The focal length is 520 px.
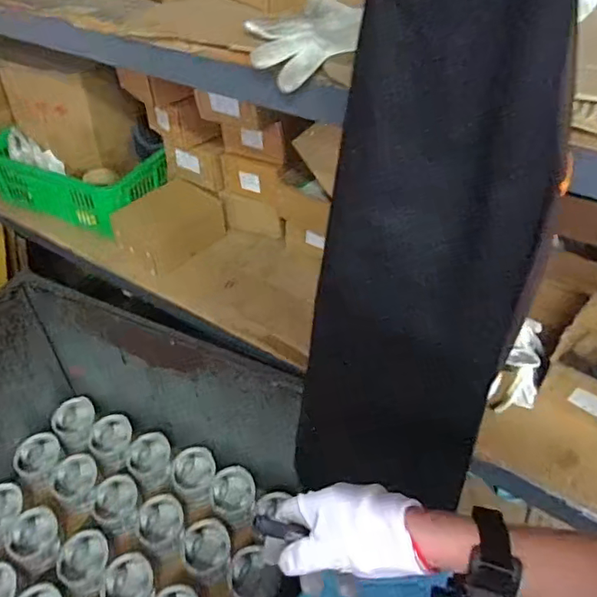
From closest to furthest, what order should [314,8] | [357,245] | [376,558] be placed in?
[376,558]
[357,245]
[314,8]

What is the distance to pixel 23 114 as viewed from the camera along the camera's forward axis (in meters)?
1.138

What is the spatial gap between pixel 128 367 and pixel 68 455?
0.274 meters

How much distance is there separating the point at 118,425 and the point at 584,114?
115.6 cm

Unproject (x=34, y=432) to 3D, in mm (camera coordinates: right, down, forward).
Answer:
(-636, 315, 1220)

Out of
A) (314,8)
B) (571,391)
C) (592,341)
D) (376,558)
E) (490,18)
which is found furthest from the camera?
(592,341)

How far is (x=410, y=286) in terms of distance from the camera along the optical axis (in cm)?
51.7

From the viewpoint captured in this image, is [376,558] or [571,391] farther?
[571,391]

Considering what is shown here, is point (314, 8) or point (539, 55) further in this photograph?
point (314, 8)

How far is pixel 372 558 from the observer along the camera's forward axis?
0.423m

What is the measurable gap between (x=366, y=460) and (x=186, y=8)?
0.602m

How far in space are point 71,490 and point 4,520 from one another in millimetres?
141

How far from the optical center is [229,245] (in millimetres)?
1110

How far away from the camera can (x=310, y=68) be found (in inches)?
20.94

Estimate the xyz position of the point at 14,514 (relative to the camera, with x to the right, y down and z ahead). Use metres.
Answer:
(-0.622, 0.464, 1.122)

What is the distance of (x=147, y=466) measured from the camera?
121.9cm

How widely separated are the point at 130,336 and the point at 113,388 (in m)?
0.257

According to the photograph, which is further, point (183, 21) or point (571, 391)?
point (571, 391)

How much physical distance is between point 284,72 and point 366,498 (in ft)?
1.399

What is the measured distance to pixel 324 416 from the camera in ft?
2.278

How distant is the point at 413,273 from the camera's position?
506 mm

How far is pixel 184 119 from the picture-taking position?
101.4 centimetres

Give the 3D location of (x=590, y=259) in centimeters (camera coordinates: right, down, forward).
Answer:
(53.7, -7.8, 100.1)
